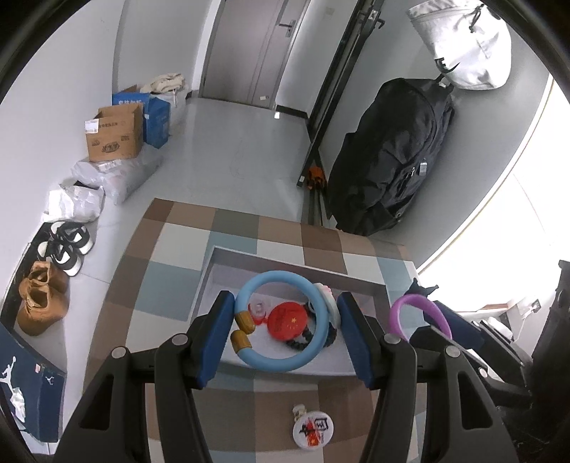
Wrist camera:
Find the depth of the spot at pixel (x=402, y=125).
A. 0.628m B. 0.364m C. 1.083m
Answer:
B.
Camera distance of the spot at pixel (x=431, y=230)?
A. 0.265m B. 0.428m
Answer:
B.
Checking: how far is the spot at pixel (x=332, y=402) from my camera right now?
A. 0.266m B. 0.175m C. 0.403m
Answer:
B.
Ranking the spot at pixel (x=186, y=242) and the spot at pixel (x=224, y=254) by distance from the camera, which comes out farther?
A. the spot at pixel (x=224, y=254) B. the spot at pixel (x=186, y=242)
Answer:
B.
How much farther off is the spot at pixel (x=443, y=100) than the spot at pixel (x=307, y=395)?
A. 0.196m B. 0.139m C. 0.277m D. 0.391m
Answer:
B.
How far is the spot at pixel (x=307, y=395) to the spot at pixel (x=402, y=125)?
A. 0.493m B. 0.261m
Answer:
A.
